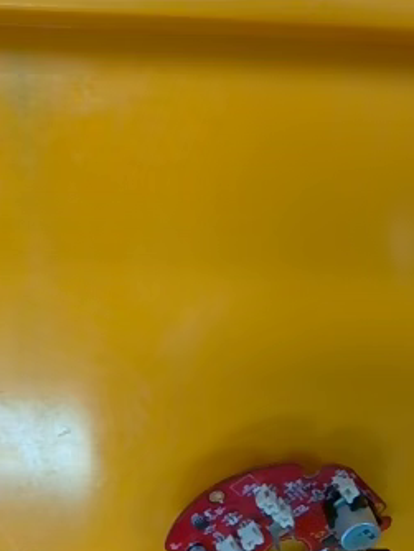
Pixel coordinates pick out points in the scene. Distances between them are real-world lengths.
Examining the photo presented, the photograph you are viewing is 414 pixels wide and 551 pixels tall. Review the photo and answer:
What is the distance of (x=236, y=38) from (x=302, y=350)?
11.4 centimetres

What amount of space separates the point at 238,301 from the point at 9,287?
8.2cm

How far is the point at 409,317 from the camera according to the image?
24.1 centimetres

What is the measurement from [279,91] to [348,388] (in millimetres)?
115

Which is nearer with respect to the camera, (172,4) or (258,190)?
(172,4)

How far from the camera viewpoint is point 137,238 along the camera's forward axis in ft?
0.733

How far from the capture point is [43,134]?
0.208 meters

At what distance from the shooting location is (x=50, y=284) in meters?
0.227

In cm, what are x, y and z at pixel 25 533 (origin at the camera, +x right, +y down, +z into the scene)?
(-7.6, 10.8, 26.8)

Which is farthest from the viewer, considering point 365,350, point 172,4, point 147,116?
point 365,350

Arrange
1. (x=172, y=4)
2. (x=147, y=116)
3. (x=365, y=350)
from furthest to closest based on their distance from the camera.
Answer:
(x=365, y=350), (x=147, y=116), (x=172, y=4)

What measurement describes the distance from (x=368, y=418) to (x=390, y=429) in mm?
11

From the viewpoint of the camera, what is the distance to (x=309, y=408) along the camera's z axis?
9.98 inches

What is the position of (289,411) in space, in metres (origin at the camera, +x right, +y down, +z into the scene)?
(0.032, 0.053, 0.254)

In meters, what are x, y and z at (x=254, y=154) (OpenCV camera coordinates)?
(0.016, -0.040, 0.215)

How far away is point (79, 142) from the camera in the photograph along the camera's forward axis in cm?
21.0

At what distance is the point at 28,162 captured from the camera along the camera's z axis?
8.32 inches

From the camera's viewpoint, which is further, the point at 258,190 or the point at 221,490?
the point at 221,490

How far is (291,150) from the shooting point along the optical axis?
0.706 ft

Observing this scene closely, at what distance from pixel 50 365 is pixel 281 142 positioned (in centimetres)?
11.6

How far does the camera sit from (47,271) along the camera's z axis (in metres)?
0.225

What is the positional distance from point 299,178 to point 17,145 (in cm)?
9.4

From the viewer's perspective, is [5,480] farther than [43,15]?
Yes
